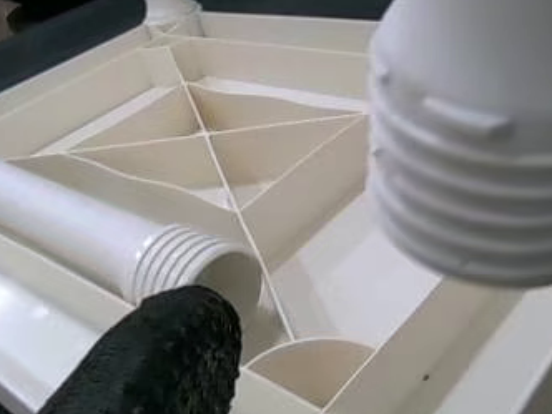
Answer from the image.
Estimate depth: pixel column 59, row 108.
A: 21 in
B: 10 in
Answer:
A
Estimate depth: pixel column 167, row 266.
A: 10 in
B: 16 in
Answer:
A
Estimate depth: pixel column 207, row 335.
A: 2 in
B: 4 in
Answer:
B
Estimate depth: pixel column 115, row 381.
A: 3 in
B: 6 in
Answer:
A
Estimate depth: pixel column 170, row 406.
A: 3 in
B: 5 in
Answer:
A
